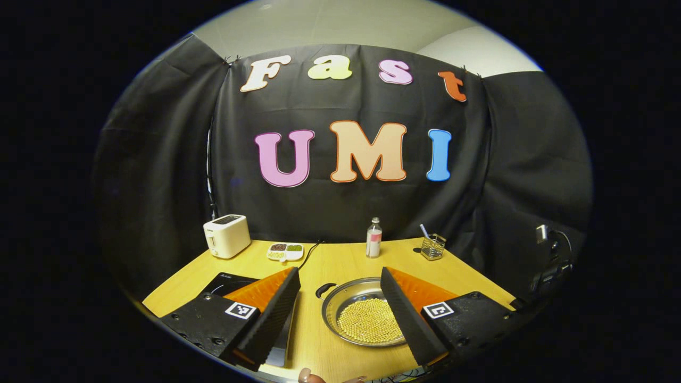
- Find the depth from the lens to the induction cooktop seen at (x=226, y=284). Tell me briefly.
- Maybe 35.1 cm.
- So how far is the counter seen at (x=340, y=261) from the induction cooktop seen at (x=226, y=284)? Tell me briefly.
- Estimated: 43.8 cm.
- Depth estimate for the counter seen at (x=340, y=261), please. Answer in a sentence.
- It's 63.1 cm away.
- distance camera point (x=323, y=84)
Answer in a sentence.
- It's 64.2 cm away.
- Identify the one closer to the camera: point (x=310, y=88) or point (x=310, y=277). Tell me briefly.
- Looks like point (x=310, y=277).
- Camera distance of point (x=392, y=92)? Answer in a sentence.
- Its depth is about 63.4 cm.
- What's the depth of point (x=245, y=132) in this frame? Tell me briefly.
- Estimated at 71.6 cm.
